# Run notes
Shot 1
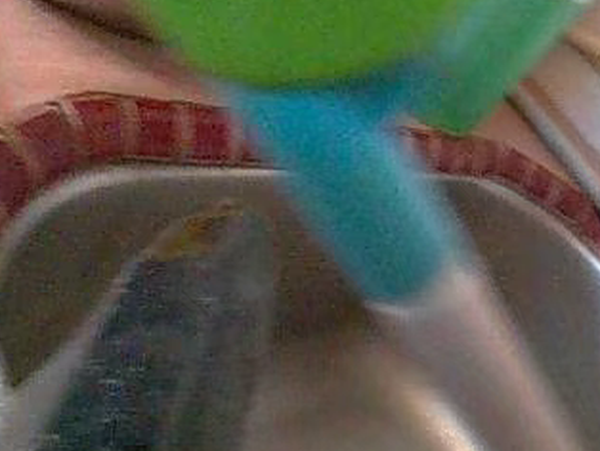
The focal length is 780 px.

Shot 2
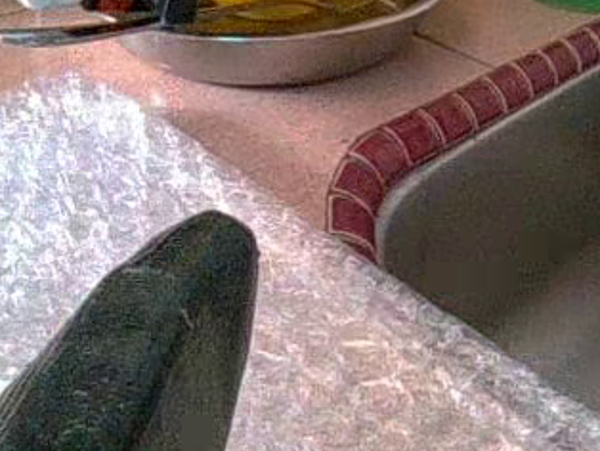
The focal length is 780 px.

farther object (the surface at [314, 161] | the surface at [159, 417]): surface at [314, 161]
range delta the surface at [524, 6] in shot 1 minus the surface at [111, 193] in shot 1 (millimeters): 82
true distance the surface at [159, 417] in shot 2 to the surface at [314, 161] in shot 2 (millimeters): 197
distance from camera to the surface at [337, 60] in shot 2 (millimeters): 288
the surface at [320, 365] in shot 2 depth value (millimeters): 163
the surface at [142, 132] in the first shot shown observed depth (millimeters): 230
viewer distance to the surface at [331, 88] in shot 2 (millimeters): 299
